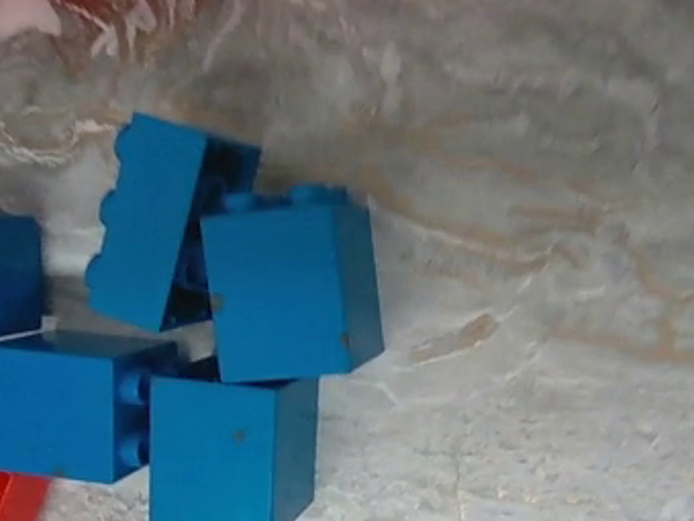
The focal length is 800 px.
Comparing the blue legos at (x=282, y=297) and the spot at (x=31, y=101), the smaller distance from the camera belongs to the blue legos at (x=282, y=297).
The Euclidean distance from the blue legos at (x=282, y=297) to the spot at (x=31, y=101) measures 0.10 m.
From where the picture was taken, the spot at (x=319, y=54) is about 0.21 m away.
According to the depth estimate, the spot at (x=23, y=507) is 0.23 m from the camera.
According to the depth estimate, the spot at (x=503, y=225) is 0.20 m from the camera.
